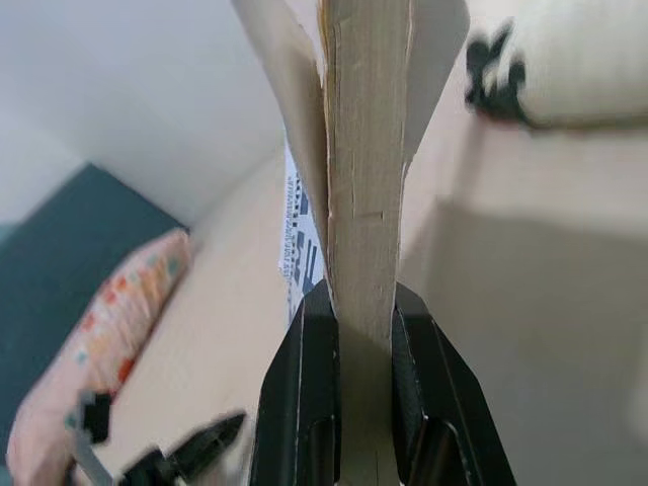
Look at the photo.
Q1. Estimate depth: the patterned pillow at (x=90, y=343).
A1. approximately 36.0 inches

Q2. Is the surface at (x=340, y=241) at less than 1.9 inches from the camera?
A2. no

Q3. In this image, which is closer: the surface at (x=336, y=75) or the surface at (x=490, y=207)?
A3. the surface at (x=336, y=75)

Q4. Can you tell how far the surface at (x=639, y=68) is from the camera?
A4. approximately 8.2 inches

